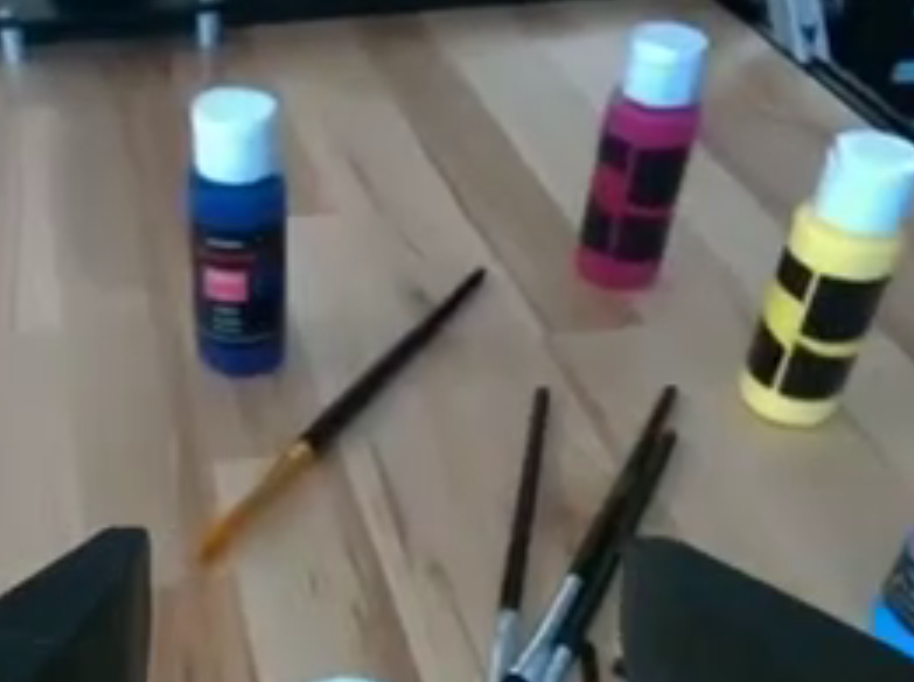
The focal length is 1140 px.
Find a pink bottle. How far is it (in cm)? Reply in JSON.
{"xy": [649, 131], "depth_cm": 40.7}
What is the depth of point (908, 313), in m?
0.441
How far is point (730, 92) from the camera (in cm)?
58.1
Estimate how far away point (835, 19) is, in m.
0.708
